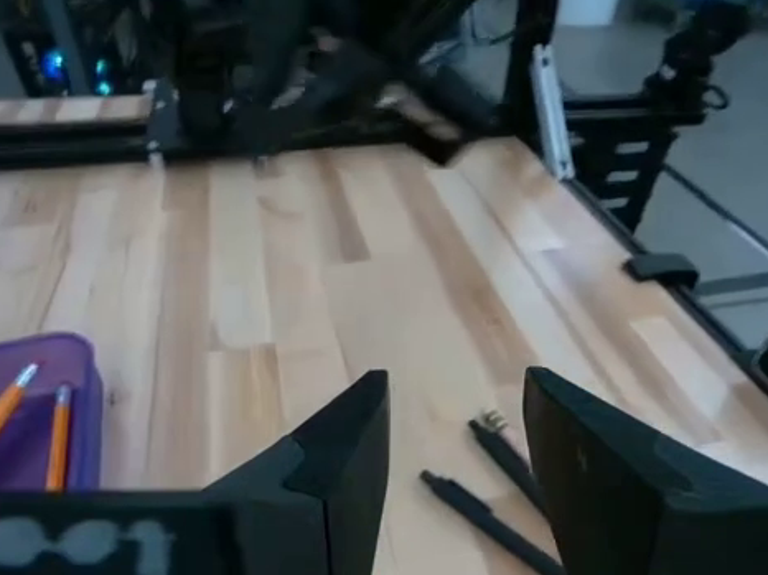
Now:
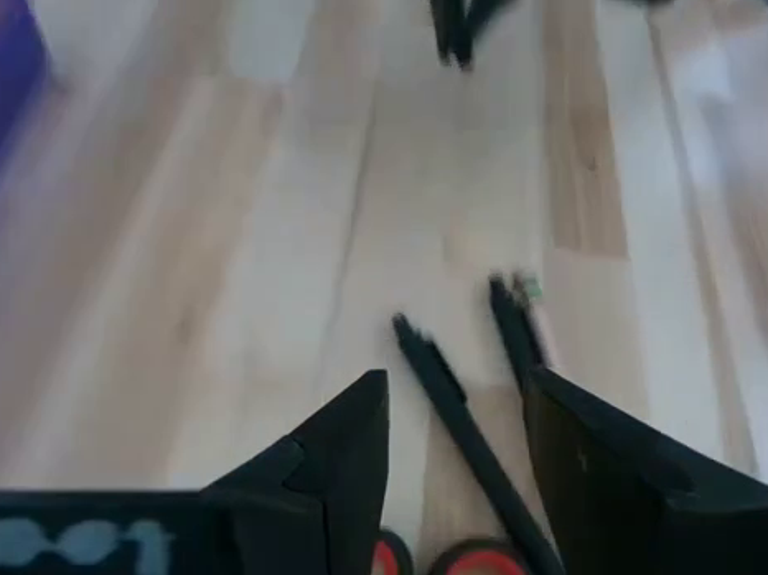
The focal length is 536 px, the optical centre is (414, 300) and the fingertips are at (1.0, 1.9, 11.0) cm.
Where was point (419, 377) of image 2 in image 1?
[454, 507]
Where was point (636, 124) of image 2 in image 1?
[507, 277]
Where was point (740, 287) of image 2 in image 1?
[621, 365]
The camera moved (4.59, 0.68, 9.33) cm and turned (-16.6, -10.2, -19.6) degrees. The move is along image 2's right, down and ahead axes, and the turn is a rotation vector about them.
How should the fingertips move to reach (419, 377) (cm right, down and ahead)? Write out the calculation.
Match in image 1: (454, 507)
Lens distortion: small
Without the rotation = (454, 507) rotated by (16.6, 10.2, 19.6) degrees = (501, 364)
Disparity in x = 501 − 419 = 82 px
Pixels from centre = 501 − 414 = 87 px
Depth = (focal length × move right − pixels from centre × move ahead) ÷ disparity = (536 × 4.59 − 87 × 9.33) ÷ 82 = (2460.24 − 811.71) ÷ 82 = 1648.53 ÷ 82 = 20.1 cm
Right of the camera = (x − centre x) × depth ÷ focal length = (419 − 414) × 20.1 ÷ 536 = 0.2 cm
Down from the camera = (y − centre y) × depth ÷ focal length = (377 − 300) × 20.1 ÷ 536 = 2.9 cm
Offset = (right, down, depth) − fingertips = (0.2, 2.9, 20.1) − (1.0, 1.9, 11.0) = (-0.8, 1.0, 9.1) cm
If I closed now, would that point be between the fingertips? no
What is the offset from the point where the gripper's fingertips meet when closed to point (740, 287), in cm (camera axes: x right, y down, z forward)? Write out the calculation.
Match in image 1: (621, 365)
Lens distortion: small, but the parallax is too slight for a reliable depth
Depth ≈ 25.7 cm
Right of the camera ≈ 15.8 cm
Down from the camera ≈ -0.7 cm
Offset = (right, down, depth) − fingertips = (15.8, -0.7, 25.7) − (1.0, 1.9, 11.0) = (14.8, -2.6, 14.7) cm
If I closed now, would that point be between the fingertips? no
